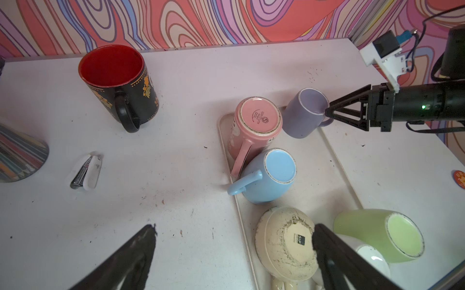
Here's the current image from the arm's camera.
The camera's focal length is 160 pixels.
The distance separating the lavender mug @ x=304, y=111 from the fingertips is 0.318 m.
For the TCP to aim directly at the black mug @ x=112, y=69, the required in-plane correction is 0.248 m to the left and 0.063 m up.
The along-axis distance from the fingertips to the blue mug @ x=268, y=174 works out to 0.138 m.
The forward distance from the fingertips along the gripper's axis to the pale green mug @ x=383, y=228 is 0.102 m.
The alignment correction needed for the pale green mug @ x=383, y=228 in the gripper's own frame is 0.229 m to the right and 0.131 m down.
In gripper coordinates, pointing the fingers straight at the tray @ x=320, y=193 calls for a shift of 0.195 m to the right and 0.169 m down.
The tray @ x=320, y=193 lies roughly 0.334 m from the fingertips.
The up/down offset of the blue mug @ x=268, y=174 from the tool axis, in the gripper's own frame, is 0.064 m down.
